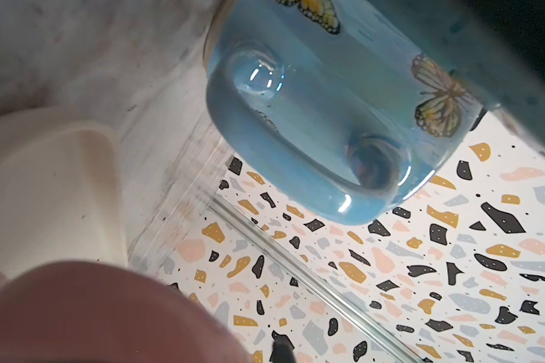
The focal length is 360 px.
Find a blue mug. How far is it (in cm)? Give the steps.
Pixel: (342, 113)
Edges: (221, 6), (425, 182)
Size in pixels = sqrt((425 - 221)**2 + (182 - 6)**2) = 269 px
True size ~ 11.0 cm
Distance from the camera = focal length * true size / size in pixels = 360 * 11.0 / 269 = 14.7 cm
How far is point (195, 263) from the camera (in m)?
0.813
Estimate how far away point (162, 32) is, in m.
0.130
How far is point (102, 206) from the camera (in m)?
0.166
